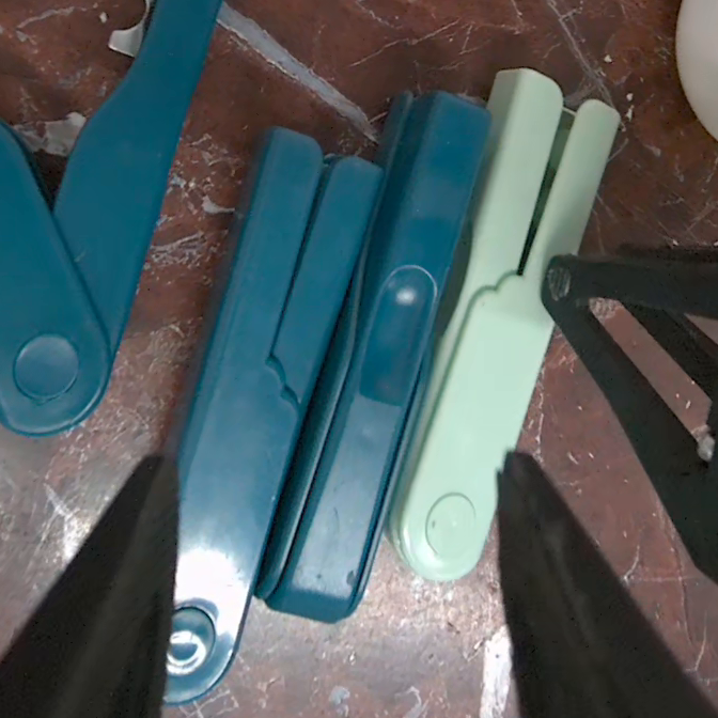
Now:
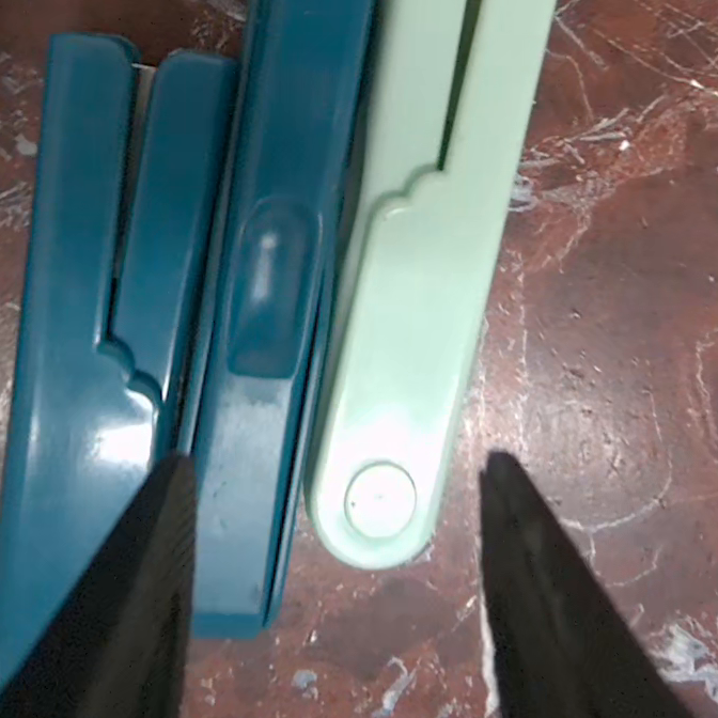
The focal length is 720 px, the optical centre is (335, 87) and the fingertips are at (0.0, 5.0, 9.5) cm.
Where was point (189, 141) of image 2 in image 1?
[347, 221]
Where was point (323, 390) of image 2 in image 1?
[418, 429]
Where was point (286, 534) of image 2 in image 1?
[376, 537]
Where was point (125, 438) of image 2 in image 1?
[272, 436]
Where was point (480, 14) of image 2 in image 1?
[557, 170]
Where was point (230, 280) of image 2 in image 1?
[367, 327]
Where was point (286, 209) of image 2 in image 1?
[420, 277]
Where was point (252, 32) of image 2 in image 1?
[395, 150]
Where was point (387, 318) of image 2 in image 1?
[473, 380]
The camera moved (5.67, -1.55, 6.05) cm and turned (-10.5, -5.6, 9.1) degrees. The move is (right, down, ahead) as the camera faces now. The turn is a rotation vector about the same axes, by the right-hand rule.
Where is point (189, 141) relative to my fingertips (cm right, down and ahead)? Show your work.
In image 1: (347, 221)
Lens distortion: small
Corrected for the turn = (347, 221) rotated by (10.5, 5.6, -9.1) degrees = (427, 79)
Disparity in x = 427 − 189 = 238 px
Pixels from centre = 427 − 335 = 92 px
Depth = (focal length × move right − pixels from centre × move ahead) ÷ disparity = (720 × 5.67 − 92 × 6.05) ÷ 238 = (4082.4 − 556.6) ÷ 238 = 3525.8 ÷ 238 = 14.8 cm
Right of the camera = (x − centre x) × depth ÷ focal length = (189 − 335) × 14.8 ÷ 720 = -3.0 cm
Down from the camera = (y − centre y) × depth ÷ focal length = (141 − 87) × 14.8 ÷ 720 = 1.1 cm
From the fingertips = (right, down, depth) − fingertips = (-3.0, 1.1, 14.8) − (0.0, 5.0, 9.5) = (-3.0, -3.9, 5.3) cm
Between the fingers? no
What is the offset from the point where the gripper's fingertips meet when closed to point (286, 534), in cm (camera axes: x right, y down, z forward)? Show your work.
In image 1: (376, 537)
Lens distortion: small
Corrected for the turn = (376, 537) rotated by (10.5, 5.6, -9.1) degrees = (496, 360)
Disparity in x = 496 − 286 = 210 px
Pixels from centre = 496 − 335 = 161 px
Depth = (focal length × move right − pixels from centre × move ahead) ÷ disparity = (720 × 5.67 − 161 × 6.05) ÷ 210 = (4082.4 − 974.05) ÷ 210 = 3108.35 ÷ 210 = 14.8 cm
Right of the camera ≈ -1.0 cm
Down from the camera ≈ 8.6 cm
From the fingertips = (right, down, depth) − fingertips = (-1.0, 8.6, 14.8) − (0.0, 5.0, 9.5) = (-1.0, 3.6, 5.3) cm
Between the fingers? no
